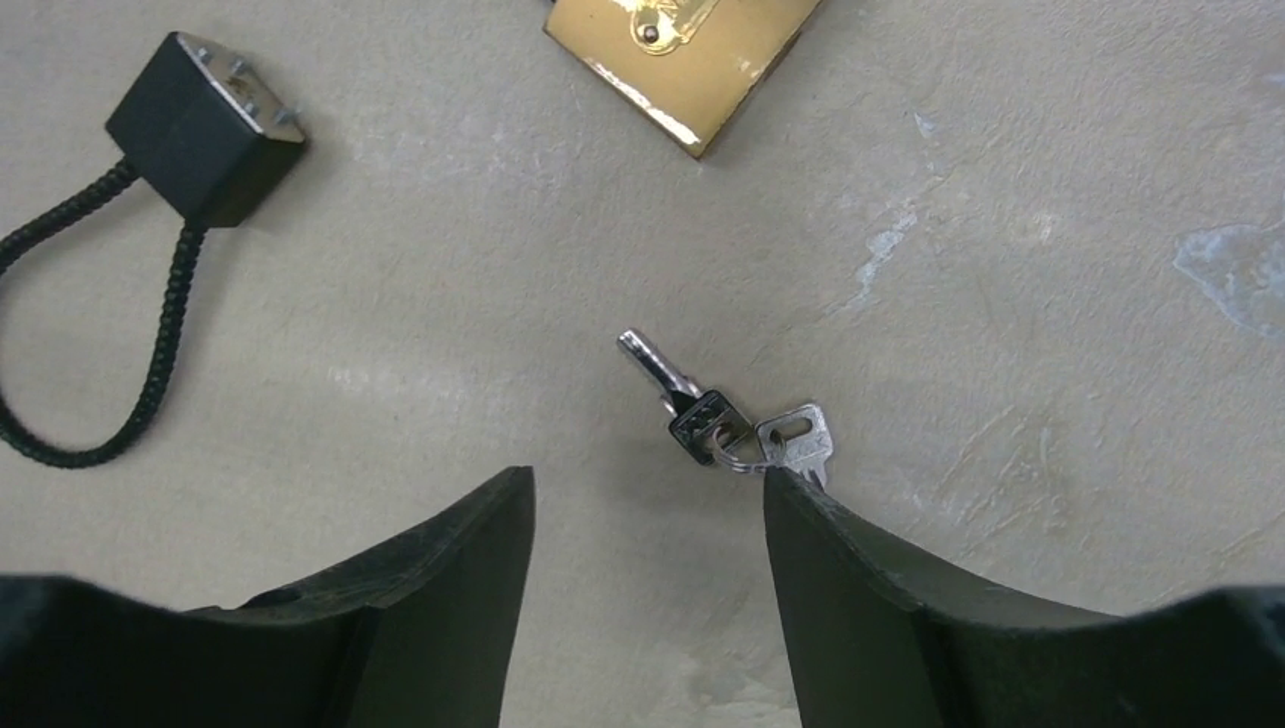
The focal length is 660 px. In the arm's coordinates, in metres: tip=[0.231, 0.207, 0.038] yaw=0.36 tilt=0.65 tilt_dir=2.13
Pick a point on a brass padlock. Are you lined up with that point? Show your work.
Brass padlock: at (684, 53)
Where the gripper would land, going straight down: (663, 452)
Offset right in the picture ≈ 0.007 m
Offset up in the picture ≈ 0.093 m
Picture right, in the arm's axes = (cos(yaw), sin(yaw)) = (cos(0.36), sin(0.36)) = (0.936, 0.352)
Picture up, in the arm's axes = (-sin(yaw), cos(yaw)) = (-0.352, 0.936)
Move = offset right × picture right + offset up × picture up = 0.007 × (0.936, 0.352) + 0.093 × (-0.352, 0.936) = (-0.026, 0.090) m
New position = tip + move = (0.231, 0.207) + (-0.026, 0.090) = (0.205, 0.297) m
Length of the move = √((-0.026)² + 0.090²) = 0.094 m
Lined up (within 0.02 m)? 0.094 ≥ 0.02, so no
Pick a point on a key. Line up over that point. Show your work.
Key: at (796, 440)
Where the gripper would land, going straight down: (663, 452)
Offset right in the picture ≈ 0.035 m
Offset up in the picture ≈ 0.005 m
Picture right, in the arm's axes = (cos(yaw), sin(yaw)) = (cos(0.36), sin(0.36)) = (0.936, 0.352)
Picture up, in the arm's axes = (-sin(yaw), cos(yaw)) = (-0.352, 0.936)
Move = offset right × picture right + offset up × picture up = 0.035 × (0.936, 0.352) + 0.005 × (-0.352, 0.936) = (0.031, 0.017) m
New position = tip + move = (0.231, 0.207) + (0.031, 0.017) = (0.262, 0.224) m
Length of the move = √(0.031² + 0.017²) = 0.035 m
Lined up to begin with (within 0.02 m)? 0.035 ≥ 0.02, so no
